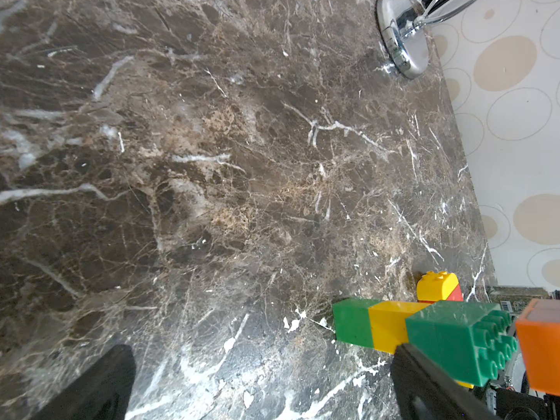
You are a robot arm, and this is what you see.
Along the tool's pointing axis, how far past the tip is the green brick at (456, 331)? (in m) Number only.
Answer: 0.048
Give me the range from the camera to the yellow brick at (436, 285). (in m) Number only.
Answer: 0.341
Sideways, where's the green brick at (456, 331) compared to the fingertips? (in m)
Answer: right by 0.119
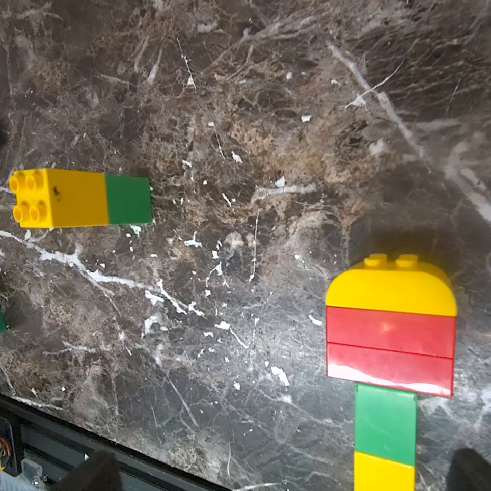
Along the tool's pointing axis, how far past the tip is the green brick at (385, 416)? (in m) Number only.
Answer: 0.069
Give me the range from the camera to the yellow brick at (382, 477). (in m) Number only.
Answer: 0.187
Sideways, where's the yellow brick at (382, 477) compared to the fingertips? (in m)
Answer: right by 0.053
